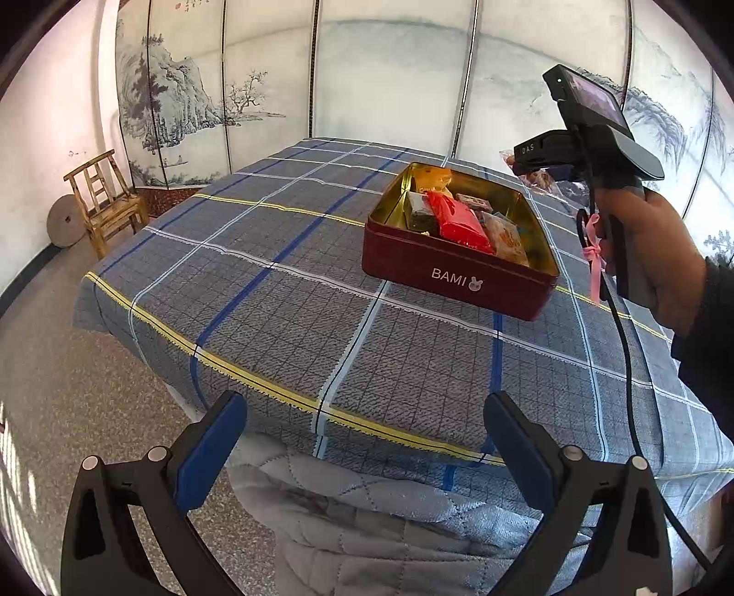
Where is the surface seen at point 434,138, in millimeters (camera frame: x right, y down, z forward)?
(217, -546, 752)

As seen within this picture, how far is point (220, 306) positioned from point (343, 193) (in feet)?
0.847

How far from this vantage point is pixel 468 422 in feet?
0.521

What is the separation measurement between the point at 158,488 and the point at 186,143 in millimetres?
1591

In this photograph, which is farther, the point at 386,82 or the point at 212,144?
the point at 212,144

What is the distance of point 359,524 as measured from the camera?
16.9cm

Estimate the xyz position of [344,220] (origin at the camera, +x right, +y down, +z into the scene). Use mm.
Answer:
(-25, -109, 325)

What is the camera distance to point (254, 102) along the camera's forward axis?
0.839m

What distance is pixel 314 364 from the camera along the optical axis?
18.3 centimetres

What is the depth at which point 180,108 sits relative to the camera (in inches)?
34.98

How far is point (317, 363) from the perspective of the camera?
0.601 feet

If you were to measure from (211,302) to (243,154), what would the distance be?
1.156m

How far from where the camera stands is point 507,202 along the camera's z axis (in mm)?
374

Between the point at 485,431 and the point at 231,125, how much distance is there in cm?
137.8

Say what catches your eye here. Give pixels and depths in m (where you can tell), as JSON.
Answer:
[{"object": "red BAMI tin", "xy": [458, 274], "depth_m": 0.224}, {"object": "wooden chair", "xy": [103, 201]}, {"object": "grey plaid cloth", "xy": [285, 293], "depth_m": 0.229}]

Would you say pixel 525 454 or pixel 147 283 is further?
pixel 147 283

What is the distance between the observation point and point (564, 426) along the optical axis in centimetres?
15.6
